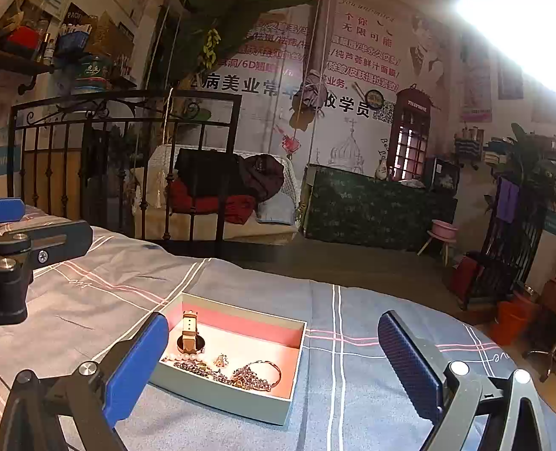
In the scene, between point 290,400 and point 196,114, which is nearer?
point 290,400

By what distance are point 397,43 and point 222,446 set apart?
3926mm

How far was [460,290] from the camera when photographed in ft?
5.511

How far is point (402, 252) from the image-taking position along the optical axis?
8.875ft

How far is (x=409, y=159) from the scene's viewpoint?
292.6 cm

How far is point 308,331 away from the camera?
0.414 meters

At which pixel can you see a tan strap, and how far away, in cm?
(189, 334), 29.6 cm

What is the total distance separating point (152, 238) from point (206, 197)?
43.9 cm

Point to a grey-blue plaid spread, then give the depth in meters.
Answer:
[357, 431], 0.217 meters

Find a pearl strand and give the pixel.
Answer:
(181, 357)

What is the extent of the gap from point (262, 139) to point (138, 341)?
2825 millimetres

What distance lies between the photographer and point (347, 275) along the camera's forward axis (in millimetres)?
1931

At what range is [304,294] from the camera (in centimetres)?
53.7

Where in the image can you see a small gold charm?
(221, 360)

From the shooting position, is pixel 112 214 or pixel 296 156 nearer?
pixel 112 214

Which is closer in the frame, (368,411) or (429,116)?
(368,411)

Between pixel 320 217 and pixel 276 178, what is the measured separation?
80.7cm

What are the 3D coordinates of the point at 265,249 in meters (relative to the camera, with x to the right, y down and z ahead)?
(-0.104, 0.201, 2.196)

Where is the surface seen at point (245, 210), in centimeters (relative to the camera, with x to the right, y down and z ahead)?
(-20.9, -9.4, 166.3)

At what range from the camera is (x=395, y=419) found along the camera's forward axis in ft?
0.762

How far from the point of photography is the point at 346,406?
0.257 m
